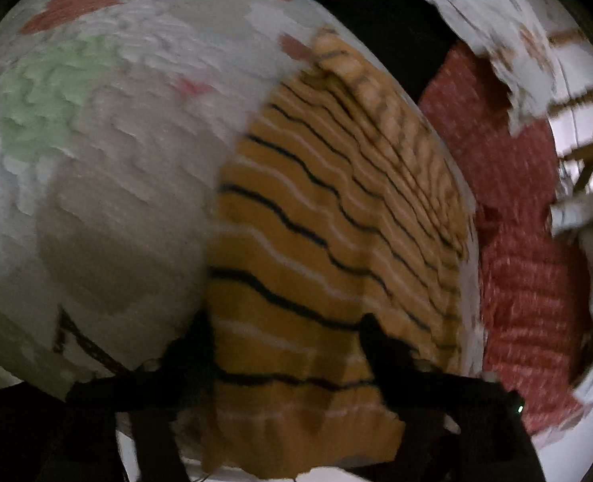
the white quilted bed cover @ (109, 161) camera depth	7.1 cm.
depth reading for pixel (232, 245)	9.9 cm.
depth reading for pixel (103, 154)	6.9 cm.
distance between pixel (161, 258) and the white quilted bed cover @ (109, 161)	4.5 cm.
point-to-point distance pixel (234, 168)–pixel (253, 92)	6.3 cm.
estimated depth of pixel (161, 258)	8.0 cm.
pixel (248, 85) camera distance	13.1 cm.
